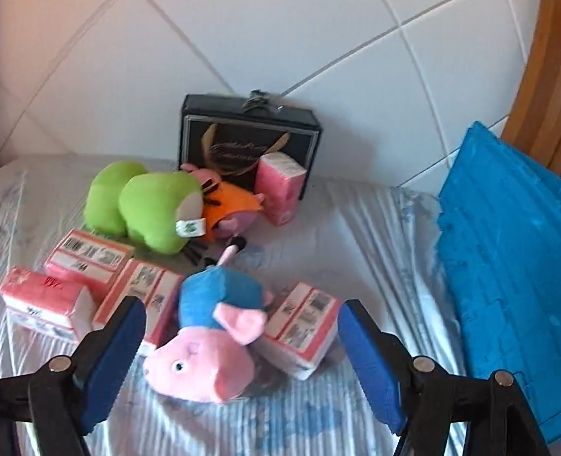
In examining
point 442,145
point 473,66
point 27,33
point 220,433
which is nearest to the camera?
point 220,433

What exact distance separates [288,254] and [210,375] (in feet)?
0.964

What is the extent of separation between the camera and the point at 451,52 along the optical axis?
23.73 inches

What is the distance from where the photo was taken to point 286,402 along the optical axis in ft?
1.113

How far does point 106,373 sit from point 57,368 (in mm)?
15

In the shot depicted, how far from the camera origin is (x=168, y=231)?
0.412 metres

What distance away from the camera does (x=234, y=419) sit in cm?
30.7

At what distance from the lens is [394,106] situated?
0.689 meters

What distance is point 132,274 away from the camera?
0.368 meters

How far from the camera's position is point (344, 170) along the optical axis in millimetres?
793

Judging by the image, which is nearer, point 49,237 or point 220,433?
point 220,433

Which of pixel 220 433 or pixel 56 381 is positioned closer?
pixel 56 381

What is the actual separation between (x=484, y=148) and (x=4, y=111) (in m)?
1.068

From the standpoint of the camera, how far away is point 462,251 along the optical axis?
47.3 cm

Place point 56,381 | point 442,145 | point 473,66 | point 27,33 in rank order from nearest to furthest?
point 56,381, point 27,33, point 473,66, point 442,145

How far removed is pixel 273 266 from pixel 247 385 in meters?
0.229

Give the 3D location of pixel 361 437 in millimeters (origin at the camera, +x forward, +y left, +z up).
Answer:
(315, -111, -261)

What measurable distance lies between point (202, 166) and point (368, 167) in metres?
0.449

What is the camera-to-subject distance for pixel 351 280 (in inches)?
20.74

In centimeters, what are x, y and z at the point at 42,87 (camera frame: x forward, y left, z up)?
(50.0, 53.8, 32.9)

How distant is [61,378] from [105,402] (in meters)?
0.016

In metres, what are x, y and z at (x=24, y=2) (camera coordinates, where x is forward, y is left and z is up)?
(0.352, 0.534, 0.499)

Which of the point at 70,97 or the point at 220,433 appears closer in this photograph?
the point at 220,433
